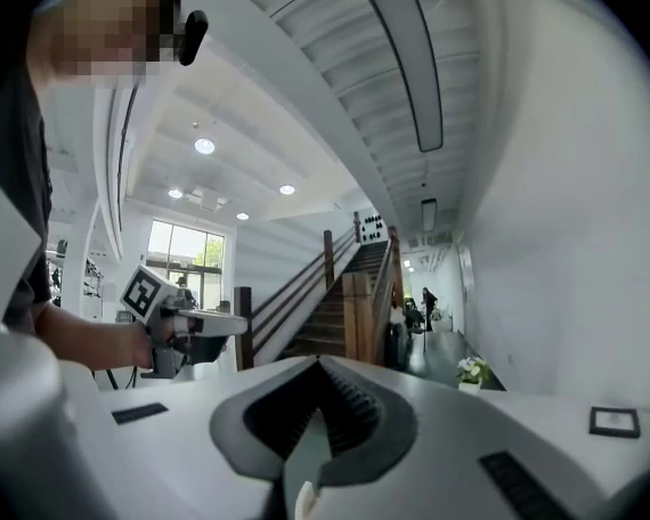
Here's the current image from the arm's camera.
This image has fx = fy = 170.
**Question:** Say which is nearer to the lens: the spot at (293, 313) or the spot at (364, 140).
**Answer:** The spot at (364, 140) is the nearer one.

**Question:** Nearer to camera: the spot at (268, 259), or the spot at (466, 277)?
**Answer:** The spot at (268, 259) is in front.

**Question:** At what distance from the camera does the spot at (436, 204) appear?
**Answer:** Around 6.9 ft.

**Question:** Is the spot at (422, 141) farther from the camera than the spot at (429, 186), or is it the other way around?
**Answer:** The spot at (429, 186) is farther.

**Question:** Straight-line distance, the spot at (466, 277) to the spot at (422, 141)?
**Answer:** Around 9.2 ft, point to point.

**Question:** The spot at (268, 259) to the spot at (436, 204), how far?
**Answer:** Just about 8.1 ft.

**Question:** How far is the spot at (429, 186) located from the spot at (364, 140)?
**Answer:** Best guess: 4.3 ft.

